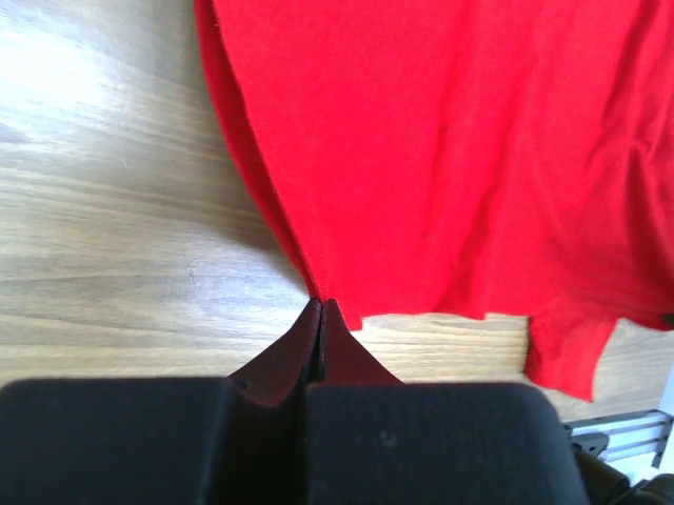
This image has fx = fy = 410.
Quick one: the surface at x=67, y=344 nearer the lens than the surface at x=540, y=162?
yes
what is distance of the surface at x=82, y=137 to the camera
I need it in metres. Number only.
0.186
Need depth of the surface at x=133, y=174 from the camera. I need it in metres. Number only.
0.200
Farther one, the surface at x=533, y=344 or the surface at x=135, y=346?
surface at x=533, y=344
